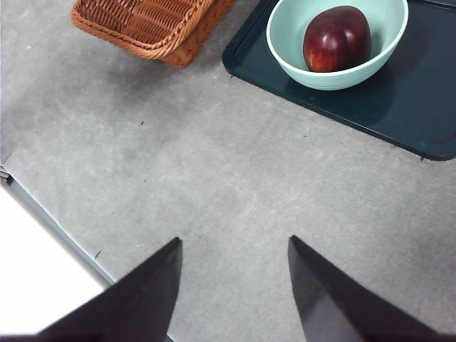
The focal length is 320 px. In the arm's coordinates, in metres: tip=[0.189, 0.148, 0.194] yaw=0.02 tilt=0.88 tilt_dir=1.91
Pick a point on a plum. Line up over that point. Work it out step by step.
Plum: at (336, 39)
Where the gripper would land: (304, 291)
Gap right in the image ≈ 0.055 m
Gap up in the image ≈ 0.197 m
Image right, in the arm's axes = (cos(yaw), sin(yaw)) = (cos(0.02), sin(0.02)) = (1.000, 0.020)
Image up, in the arm's axes = (-sin(yaw), cos(yaw)) = (-0.020, 1.000)
Move = gap right × image right + gap up × image up = 0.055 × (1.000, 0.020) + 0.197 × (-0.020, 1.000) = (0.051, 0.198) m
Target = tip + move = (0.189, 0.148) + (0.051, 0.198) = (0.240, 0.346) m
Length of the move = √(0.051² + 0.198²) = 0.204 m
Lined up before the move (within 0.02 m)? 0.204 ≥ 0.02, so no
